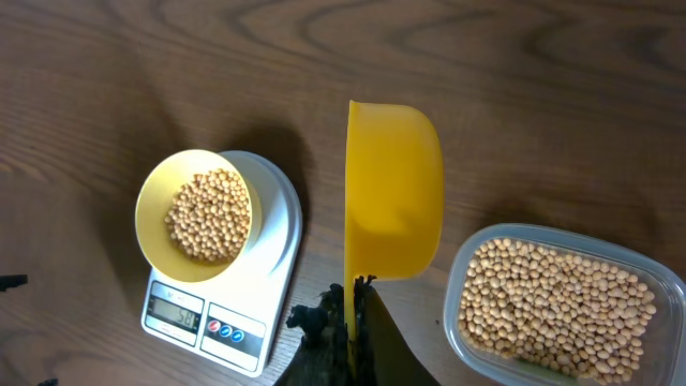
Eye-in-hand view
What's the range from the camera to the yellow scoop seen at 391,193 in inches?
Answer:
about 3.8 inches
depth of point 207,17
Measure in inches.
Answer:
about 16.6 inches
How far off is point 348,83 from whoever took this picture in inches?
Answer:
about 14.8 inches
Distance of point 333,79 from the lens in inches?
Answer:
about 14.9 inches
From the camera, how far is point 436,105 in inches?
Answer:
about 13.9 inches
